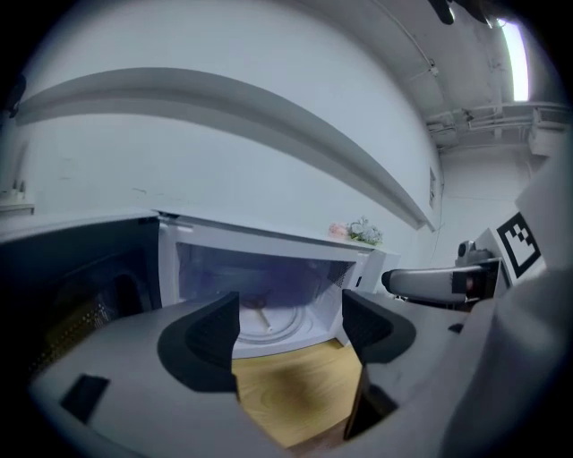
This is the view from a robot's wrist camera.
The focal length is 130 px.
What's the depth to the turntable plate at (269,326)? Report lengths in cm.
24.4 centimetres
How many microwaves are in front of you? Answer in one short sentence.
There is one microwave.
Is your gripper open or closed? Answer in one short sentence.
Your gripper is open.
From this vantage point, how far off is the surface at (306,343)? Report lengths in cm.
22.9 centimetres
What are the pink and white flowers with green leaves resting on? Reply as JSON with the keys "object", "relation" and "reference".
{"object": "flowers", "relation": "on", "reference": "microwave"}
